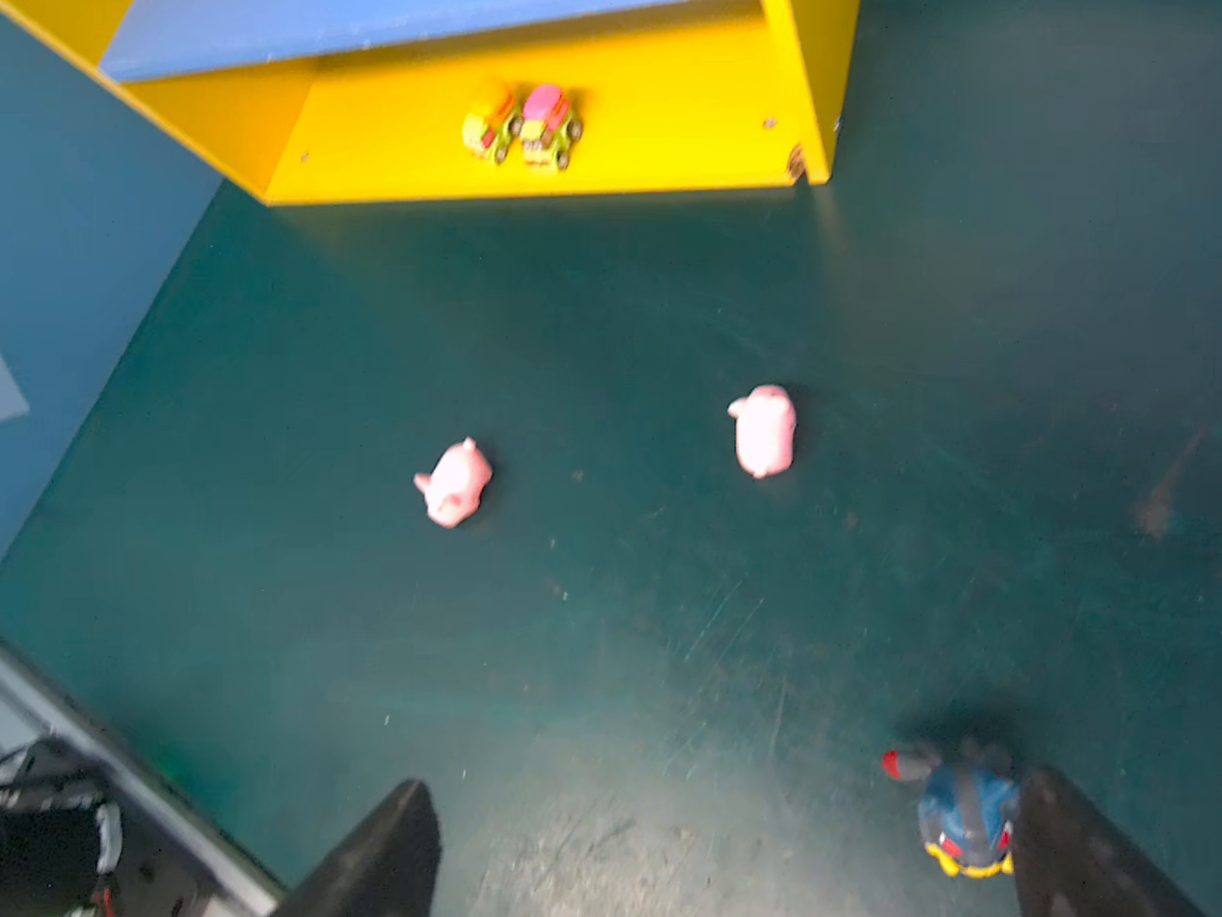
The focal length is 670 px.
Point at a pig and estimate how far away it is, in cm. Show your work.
Position in the image: (452, 486)
Opposite edges: (427, 505), (486, 462)
Apparent size = sqrt((486 - 427)^2 + (505 - 462)^2) = 73 px
Physical size ≈ 4.2 cm
Distance from the camera = focal length * physical size / apparent size = 670 * 4.2 / 73 = 38.5 cm
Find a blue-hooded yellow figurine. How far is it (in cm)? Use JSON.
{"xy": [966, 811], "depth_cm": 24.2}
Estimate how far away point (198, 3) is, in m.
0.46
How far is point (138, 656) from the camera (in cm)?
47.9
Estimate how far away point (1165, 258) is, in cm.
34.3
